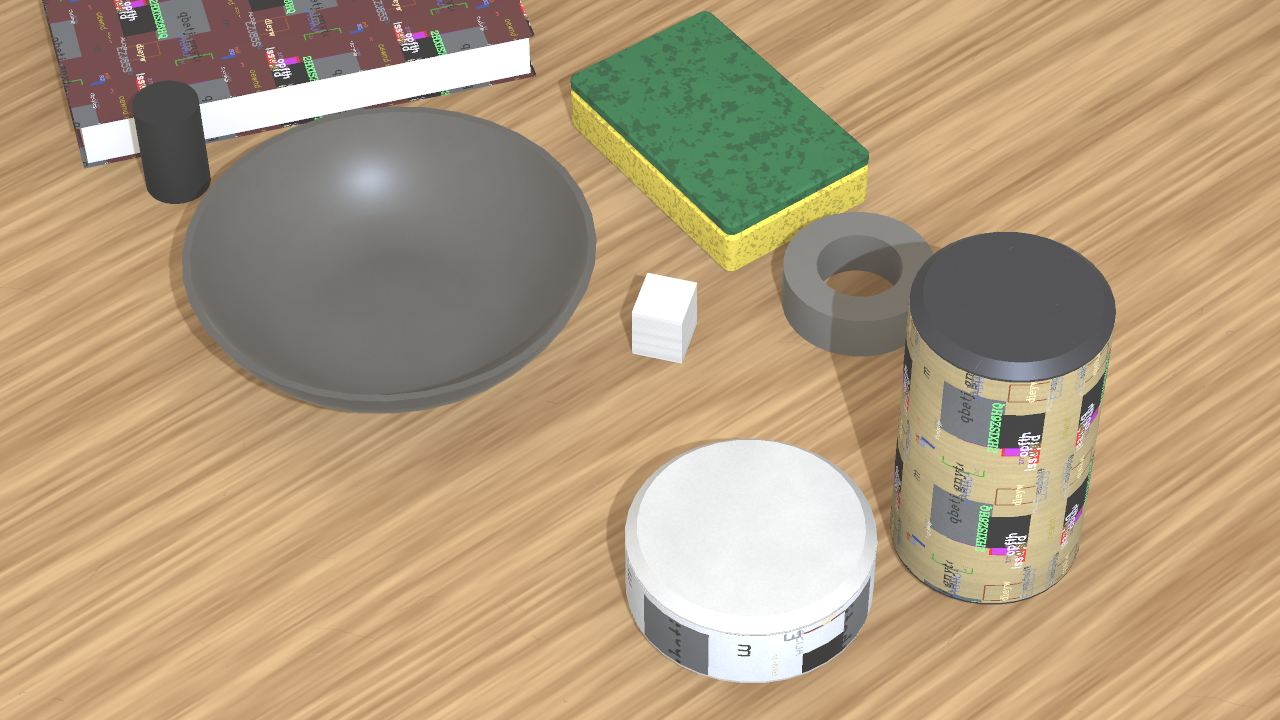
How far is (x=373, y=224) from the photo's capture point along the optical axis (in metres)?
1.149

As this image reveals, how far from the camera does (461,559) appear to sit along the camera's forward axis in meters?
1.048

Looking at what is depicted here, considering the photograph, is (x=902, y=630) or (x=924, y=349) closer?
(x=924, y=349)

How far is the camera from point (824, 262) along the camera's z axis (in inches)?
44.47

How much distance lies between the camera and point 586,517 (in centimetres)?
106.0

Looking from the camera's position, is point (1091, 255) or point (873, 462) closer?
point (873, 462)

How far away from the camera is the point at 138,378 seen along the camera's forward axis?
3.629 ft

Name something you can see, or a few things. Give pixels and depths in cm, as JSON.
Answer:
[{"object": "can", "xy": [999, 415], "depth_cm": 95.6}]

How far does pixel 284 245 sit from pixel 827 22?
0.830 feet

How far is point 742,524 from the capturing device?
3.321 feet

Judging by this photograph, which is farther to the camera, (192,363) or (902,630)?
(192,363)

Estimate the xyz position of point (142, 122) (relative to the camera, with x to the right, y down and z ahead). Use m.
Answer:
(-0.188, -0.090, 1.140)

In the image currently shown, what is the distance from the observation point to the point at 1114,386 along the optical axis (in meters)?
1.100

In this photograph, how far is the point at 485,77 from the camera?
1.211 meters

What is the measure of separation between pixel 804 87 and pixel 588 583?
267mm

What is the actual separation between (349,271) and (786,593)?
241 millimetres

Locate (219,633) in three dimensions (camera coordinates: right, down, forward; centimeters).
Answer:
(-14.3, 9.3, 102.6)

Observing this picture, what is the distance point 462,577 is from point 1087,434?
0.222 meters
